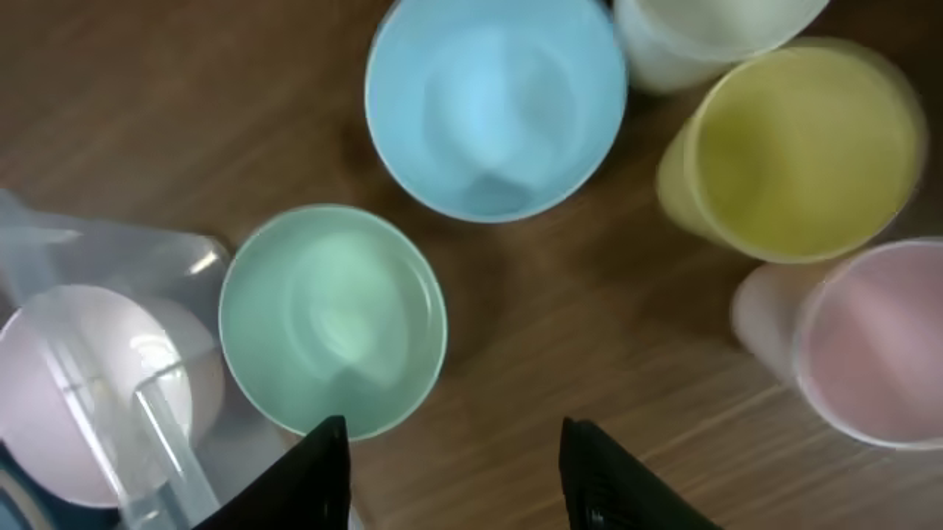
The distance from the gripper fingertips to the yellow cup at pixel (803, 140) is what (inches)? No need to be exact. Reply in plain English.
The yellow cup at pixel (803, 140) is located 8 in from the end effector's fingertips.
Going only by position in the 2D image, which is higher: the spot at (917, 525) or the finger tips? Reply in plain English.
The finger tips are higher in the 2D image.
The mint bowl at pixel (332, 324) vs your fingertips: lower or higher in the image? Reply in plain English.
The mint bowl at pixel (332, 324) is higher in the image.
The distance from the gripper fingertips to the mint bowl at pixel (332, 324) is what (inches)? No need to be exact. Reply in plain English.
The mint bowl at pixel (332, 324) is located 8 in from the end effector's fingertips.
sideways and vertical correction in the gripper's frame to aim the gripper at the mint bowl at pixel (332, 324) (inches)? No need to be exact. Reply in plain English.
Aligning the claw with the mint bowl at pixel (332, 324) in the gripper's frame takes 3 in left and 3 in down.
